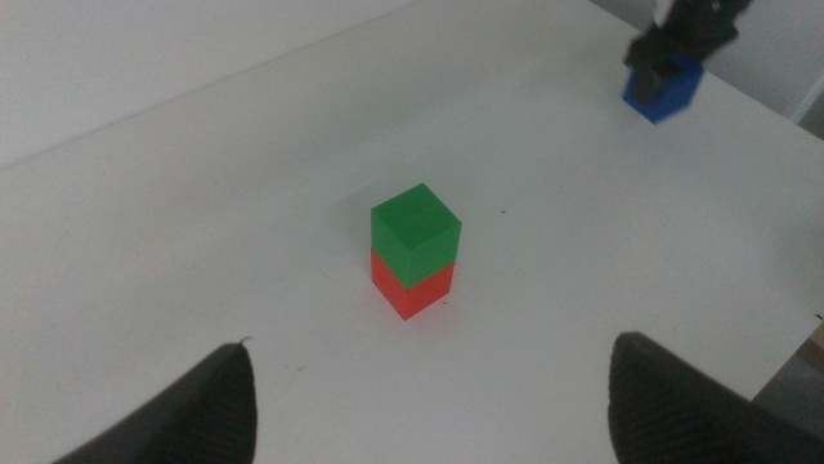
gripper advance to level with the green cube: 30.6 cm.
